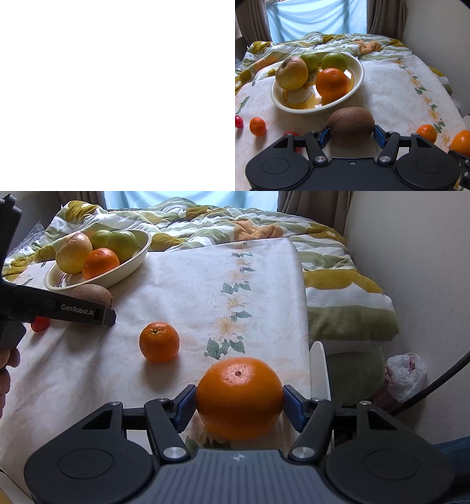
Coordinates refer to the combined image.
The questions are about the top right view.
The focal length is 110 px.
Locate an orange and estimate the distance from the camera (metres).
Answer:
(332, 82), 0.161 metres

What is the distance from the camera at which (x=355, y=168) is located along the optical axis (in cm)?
5.4

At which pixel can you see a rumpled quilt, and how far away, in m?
[337,42], 0.809 m

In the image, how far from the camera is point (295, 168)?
48 millimetres

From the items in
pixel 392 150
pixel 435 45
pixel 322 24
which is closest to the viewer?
pixel 392 150

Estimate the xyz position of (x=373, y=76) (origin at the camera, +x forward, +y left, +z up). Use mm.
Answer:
(242, -46, 61)

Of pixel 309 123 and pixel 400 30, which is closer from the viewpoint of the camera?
pixel 309 123

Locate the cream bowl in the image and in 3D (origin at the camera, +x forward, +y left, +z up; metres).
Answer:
(361,76), at (0.186, -0.015, 0.046)

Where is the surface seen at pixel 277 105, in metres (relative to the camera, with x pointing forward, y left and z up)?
(0.144, 0.120, -0.005)

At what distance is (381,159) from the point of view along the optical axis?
0.198ft

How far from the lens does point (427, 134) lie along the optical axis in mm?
122

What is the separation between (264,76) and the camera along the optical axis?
1.665ft

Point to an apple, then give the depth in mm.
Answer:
(292, 73), 163 mm

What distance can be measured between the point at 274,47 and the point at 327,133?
89.3 cm

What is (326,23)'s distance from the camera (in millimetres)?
1049

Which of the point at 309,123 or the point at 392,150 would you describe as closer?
the point at 392,150

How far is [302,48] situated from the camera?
2.260 ft

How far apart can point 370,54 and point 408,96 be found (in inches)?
22.84

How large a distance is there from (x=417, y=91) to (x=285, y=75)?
0.872 ft

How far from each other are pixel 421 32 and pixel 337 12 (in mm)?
945

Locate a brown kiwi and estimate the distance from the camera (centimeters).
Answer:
[350, 123], 11.5 centimeters

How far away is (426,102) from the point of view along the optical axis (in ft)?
0.631
